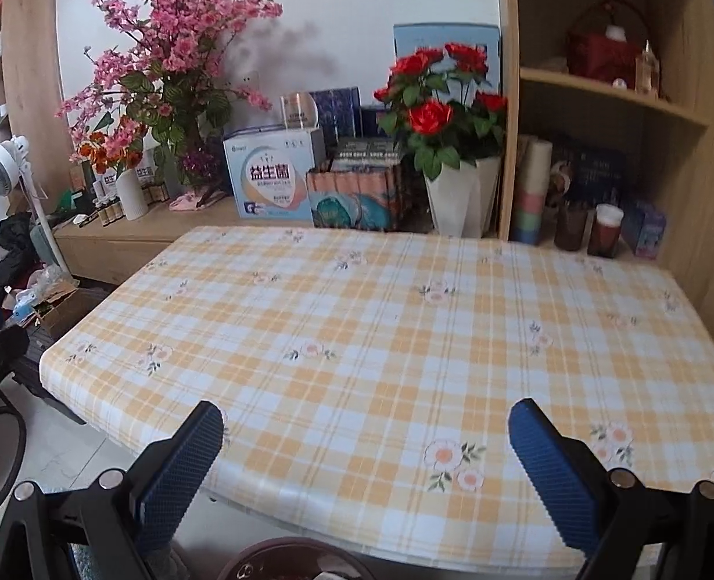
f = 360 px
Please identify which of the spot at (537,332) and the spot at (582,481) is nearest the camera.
the spot at (582,481)
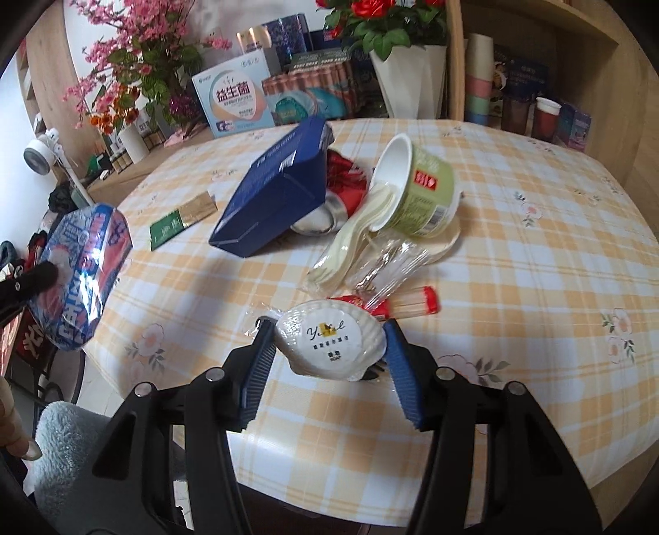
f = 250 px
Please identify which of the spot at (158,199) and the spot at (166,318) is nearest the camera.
the spot at (166,318)
